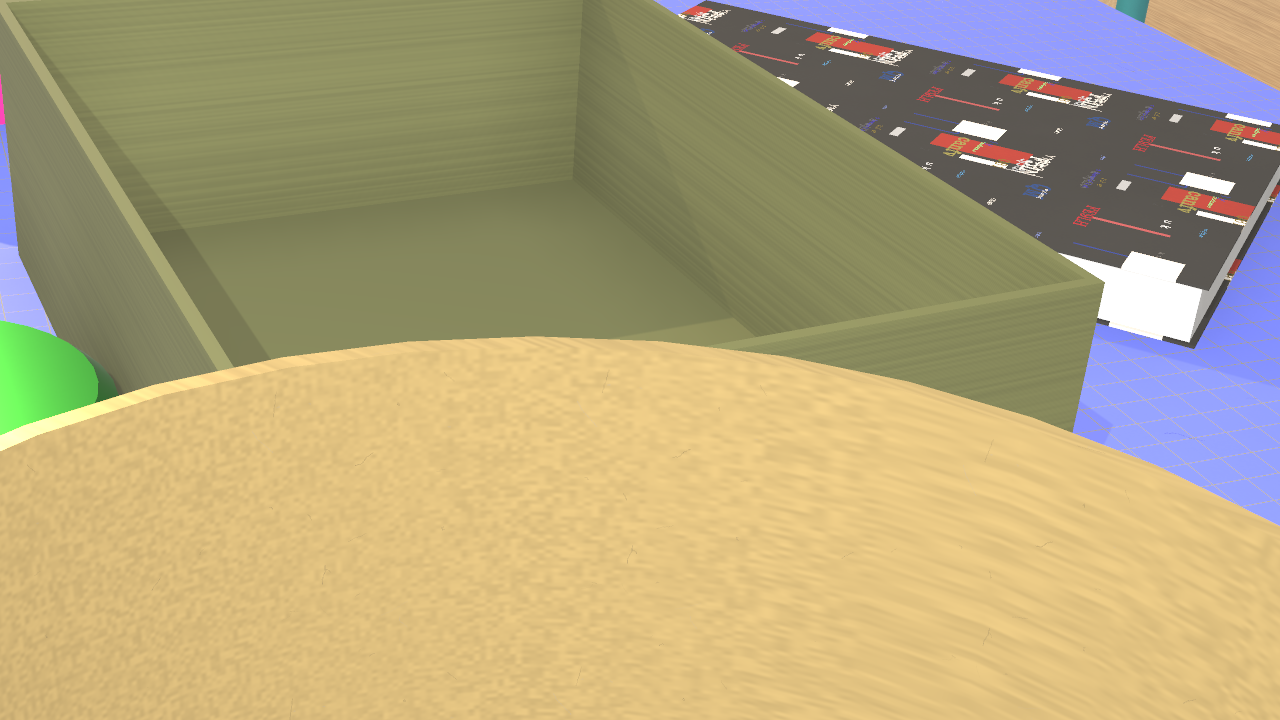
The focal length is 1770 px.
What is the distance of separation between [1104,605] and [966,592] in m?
0.020

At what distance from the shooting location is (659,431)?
249mm

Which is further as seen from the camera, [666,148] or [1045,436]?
[666,148]

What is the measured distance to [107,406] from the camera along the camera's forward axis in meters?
0.220

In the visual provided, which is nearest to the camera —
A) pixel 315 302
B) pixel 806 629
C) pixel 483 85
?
pixel 806 629

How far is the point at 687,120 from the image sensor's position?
1.684ft

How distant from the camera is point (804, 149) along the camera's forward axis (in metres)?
0.460

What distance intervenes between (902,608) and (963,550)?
0.56 inches

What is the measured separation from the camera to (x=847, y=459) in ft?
0.806

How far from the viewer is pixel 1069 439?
0.230 metres

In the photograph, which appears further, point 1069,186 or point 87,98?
point 1069,186

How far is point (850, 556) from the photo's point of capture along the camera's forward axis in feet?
0.827

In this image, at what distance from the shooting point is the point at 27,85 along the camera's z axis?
0.450 meters

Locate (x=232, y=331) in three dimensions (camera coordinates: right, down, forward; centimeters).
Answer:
(-11.0, -0.8, 47.8)

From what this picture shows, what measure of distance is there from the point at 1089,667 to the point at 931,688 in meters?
0.025

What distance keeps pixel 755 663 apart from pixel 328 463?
7.1 centimetres

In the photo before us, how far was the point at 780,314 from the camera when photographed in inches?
19.05

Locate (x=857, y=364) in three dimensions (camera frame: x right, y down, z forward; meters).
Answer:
(0.043, 0.001, 0.347)

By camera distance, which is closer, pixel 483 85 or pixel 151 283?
pixel 151 283

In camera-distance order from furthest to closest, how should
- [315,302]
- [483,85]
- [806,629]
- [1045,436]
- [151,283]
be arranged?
[483,85]
[315,302]
[151,283]
[806,629]
[1045,436]

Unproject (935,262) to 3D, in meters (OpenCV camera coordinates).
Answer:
(0.070, -0.023, 0.417)

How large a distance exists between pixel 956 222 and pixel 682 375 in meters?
0.178

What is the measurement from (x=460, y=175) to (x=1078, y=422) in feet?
0.703
